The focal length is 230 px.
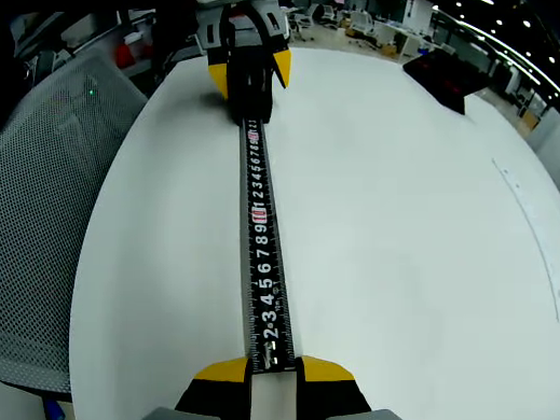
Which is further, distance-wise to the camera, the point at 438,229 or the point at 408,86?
the point at 408,86

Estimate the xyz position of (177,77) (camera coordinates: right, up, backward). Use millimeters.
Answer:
(-195, 271, -364)

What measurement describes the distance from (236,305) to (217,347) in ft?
0.098

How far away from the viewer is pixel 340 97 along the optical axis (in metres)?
0.297

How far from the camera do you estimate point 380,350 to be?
11.6 centimetres

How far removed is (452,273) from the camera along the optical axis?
0.149 metres

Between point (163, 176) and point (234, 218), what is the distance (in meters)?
0.090

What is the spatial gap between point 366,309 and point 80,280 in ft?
0.739

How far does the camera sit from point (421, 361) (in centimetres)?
10.9

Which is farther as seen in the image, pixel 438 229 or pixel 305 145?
pixel 305 145

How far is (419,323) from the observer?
126 mm

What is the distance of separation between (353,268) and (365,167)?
0.352ft

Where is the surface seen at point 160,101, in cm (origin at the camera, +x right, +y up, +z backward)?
(-18.3, 17.8, -29.5)

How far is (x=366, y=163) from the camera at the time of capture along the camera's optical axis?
214mm

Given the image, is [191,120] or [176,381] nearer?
[176,381]

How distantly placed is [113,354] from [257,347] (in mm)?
105

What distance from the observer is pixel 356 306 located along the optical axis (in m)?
0.134

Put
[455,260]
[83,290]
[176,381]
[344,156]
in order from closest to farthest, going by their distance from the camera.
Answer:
[176,381], [83,290], [455,260], [344,156]

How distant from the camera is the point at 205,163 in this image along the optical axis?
0.205 meters

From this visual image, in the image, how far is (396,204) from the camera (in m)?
0.186

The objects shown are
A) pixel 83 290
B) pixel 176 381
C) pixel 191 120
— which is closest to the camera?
pixel 176 381

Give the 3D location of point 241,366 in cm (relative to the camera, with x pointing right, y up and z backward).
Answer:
(-1.7, -6.6, -8.0)

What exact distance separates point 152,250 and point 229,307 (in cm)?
7.5
